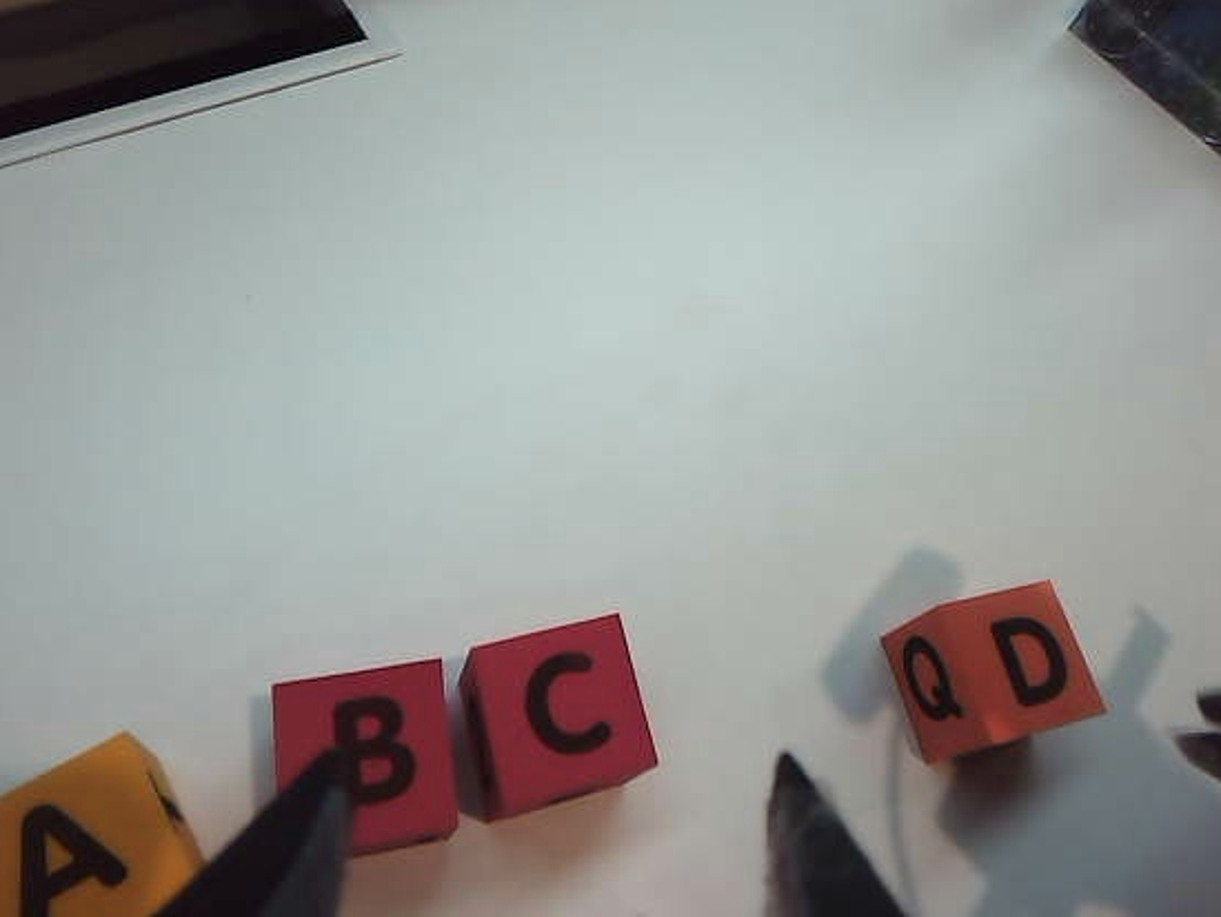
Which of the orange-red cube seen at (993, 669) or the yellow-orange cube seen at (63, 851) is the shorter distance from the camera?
yellow-orange cube
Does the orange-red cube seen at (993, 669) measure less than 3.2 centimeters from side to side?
no
